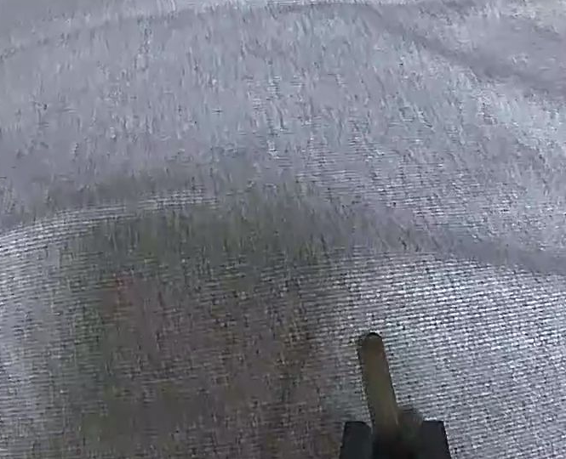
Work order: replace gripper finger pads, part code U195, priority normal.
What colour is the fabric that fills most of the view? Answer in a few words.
Light grey
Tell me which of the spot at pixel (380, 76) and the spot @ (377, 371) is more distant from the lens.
The spot at pixel (380, 76)
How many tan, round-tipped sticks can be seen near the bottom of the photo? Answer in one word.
One
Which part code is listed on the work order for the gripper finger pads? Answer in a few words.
Part code U195
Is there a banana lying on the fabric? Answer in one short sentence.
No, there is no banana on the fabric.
